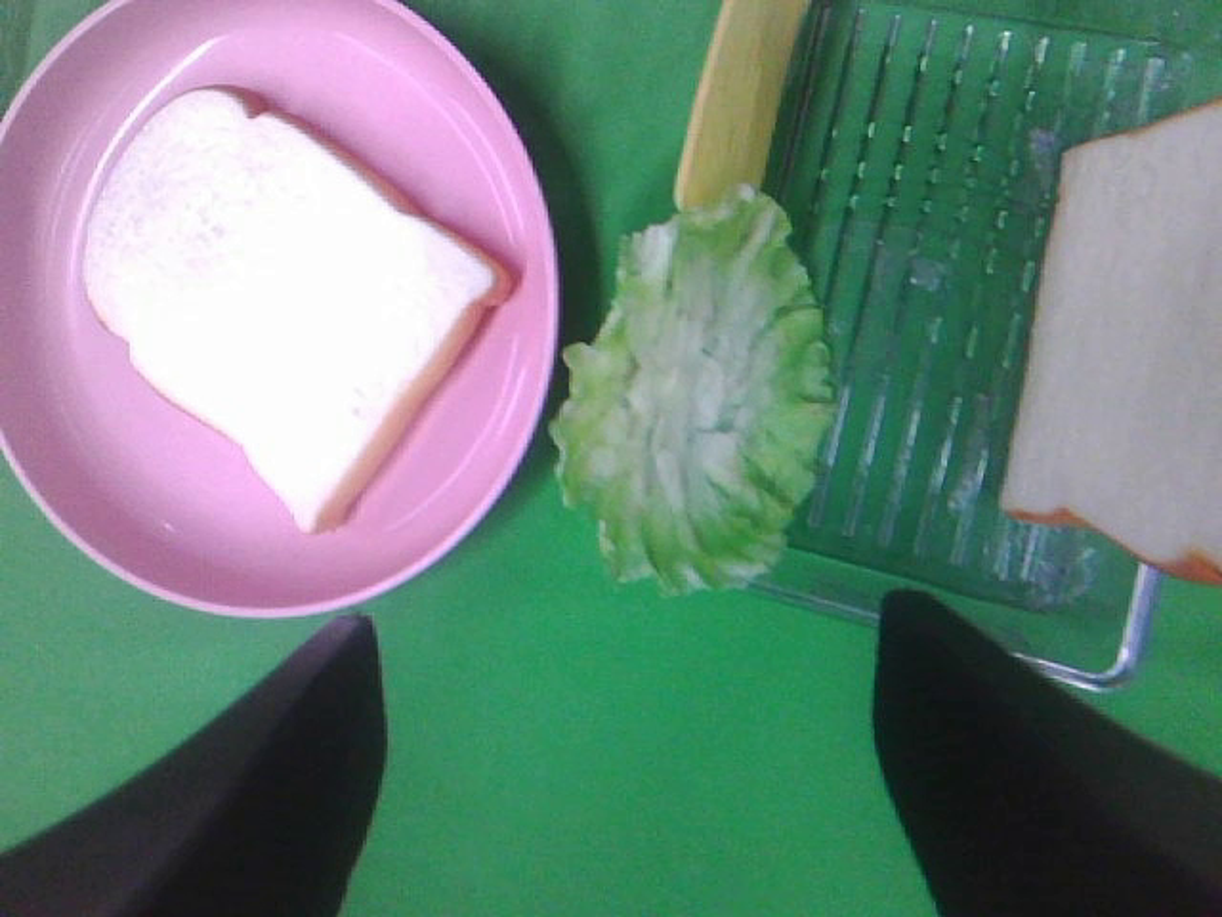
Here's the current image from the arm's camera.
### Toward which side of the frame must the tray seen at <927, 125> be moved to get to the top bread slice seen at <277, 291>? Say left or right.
left

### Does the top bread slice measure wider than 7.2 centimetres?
Yes.

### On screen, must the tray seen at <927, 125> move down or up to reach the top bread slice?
down

